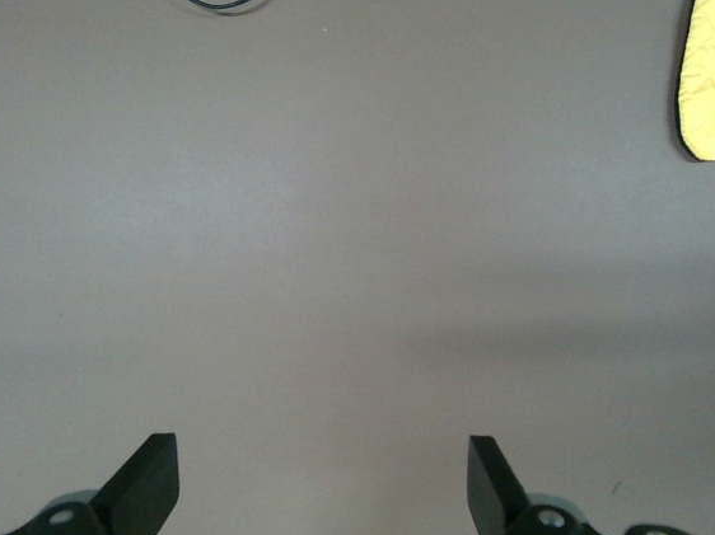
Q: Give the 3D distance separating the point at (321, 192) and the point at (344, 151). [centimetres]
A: 5.7 cm
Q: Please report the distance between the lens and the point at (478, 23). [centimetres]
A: 59.2 cm
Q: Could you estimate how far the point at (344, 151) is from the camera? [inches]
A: 23.8 in
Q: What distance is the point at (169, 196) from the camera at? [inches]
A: 24.1 in
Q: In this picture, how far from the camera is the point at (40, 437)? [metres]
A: 0.637 m
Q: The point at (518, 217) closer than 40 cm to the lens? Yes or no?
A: No
